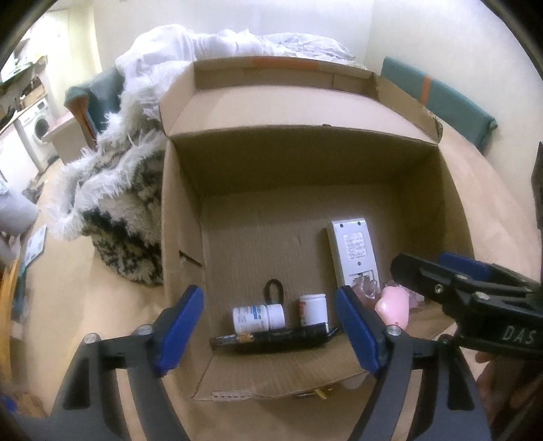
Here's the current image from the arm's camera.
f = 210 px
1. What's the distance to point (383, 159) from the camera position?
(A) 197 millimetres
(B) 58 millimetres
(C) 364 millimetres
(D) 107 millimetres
(A) 197 millimetres
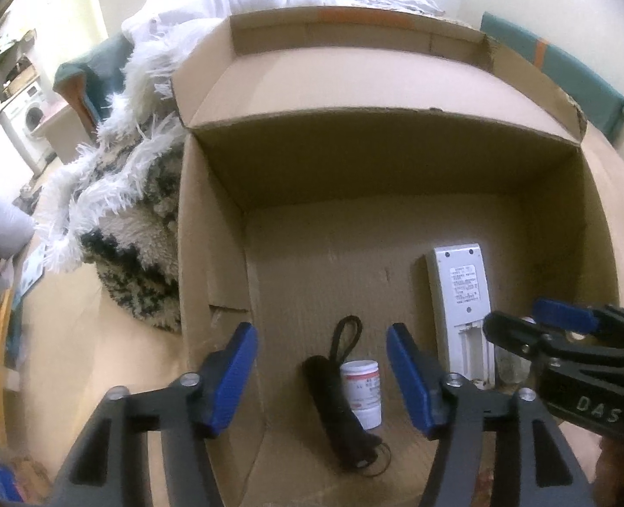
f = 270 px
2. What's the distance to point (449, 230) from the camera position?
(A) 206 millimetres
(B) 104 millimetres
(A) 206 millimetres
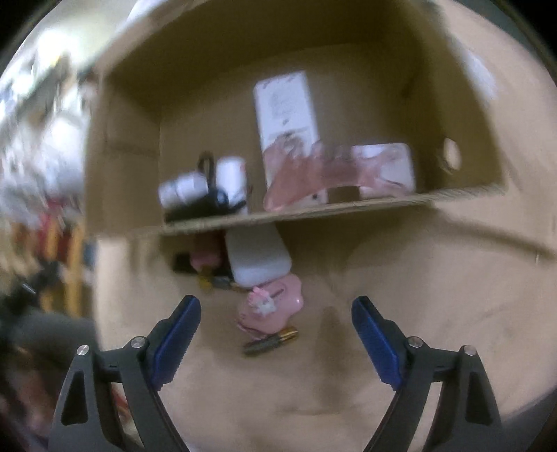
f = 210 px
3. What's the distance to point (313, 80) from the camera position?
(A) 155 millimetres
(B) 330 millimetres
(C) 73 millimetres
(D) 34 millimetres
(A) 155 millimetres
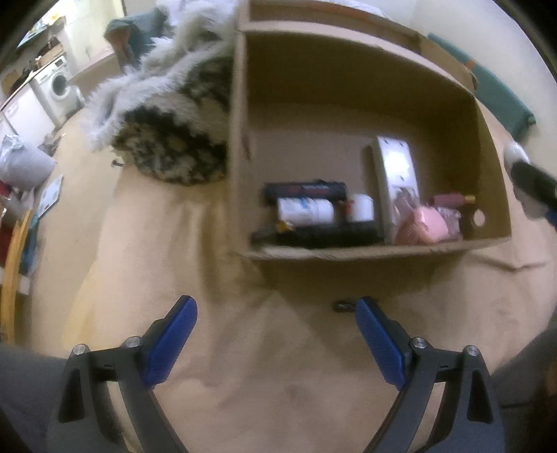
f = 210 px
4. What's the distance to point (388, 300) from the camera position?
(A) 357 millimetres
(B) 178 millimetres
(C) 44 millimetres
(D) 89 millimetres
(B) 178 millimetres
